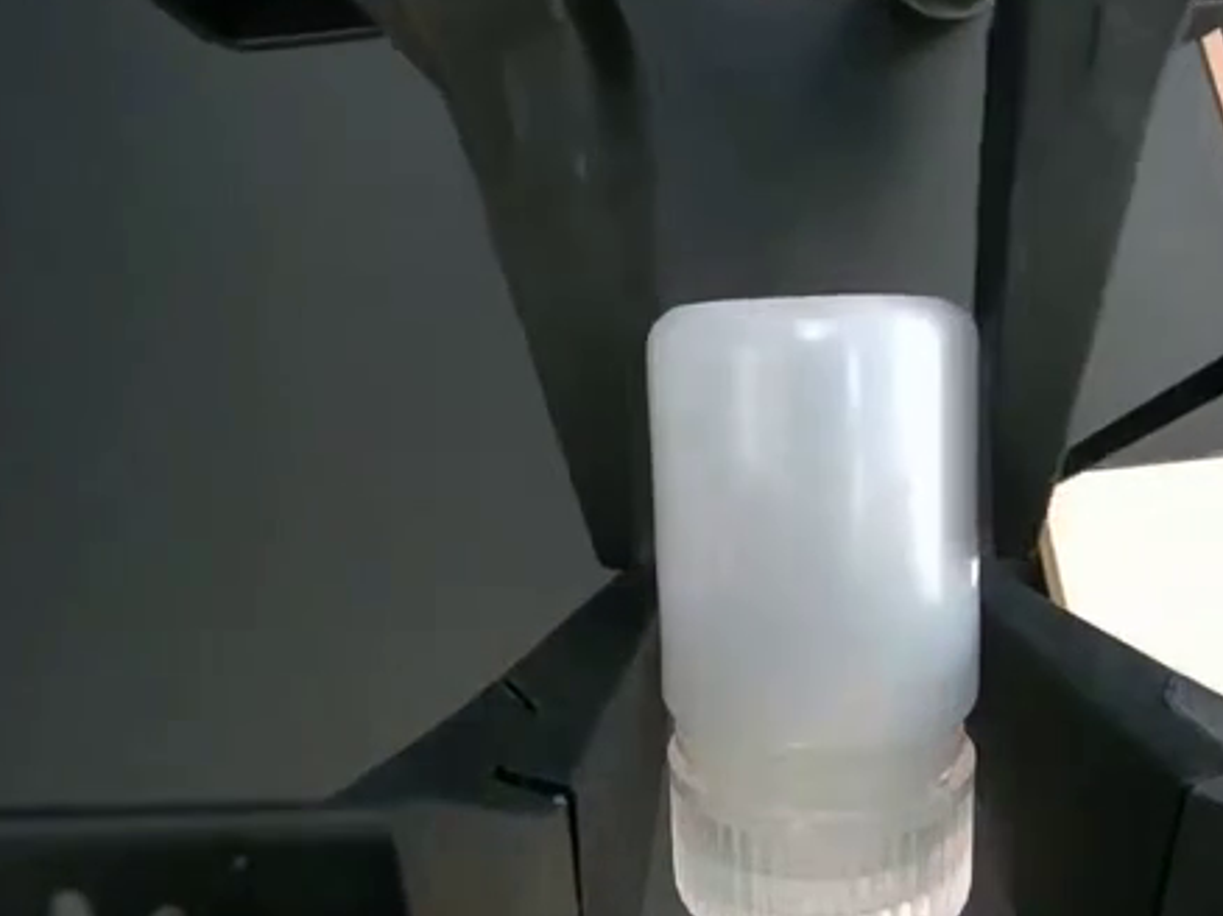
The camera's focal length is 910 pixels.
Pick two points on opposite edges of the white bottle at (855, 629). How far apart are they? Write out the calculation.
Physical span ≈ 3.0 cm
Opposite edges: (663, 629), (975, 629)
Span in the image = 975 - 663 = 312 px
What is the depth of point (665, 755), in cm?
9.6
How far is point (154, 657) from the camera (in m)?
0.35
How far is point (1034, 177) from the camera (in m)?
0.08
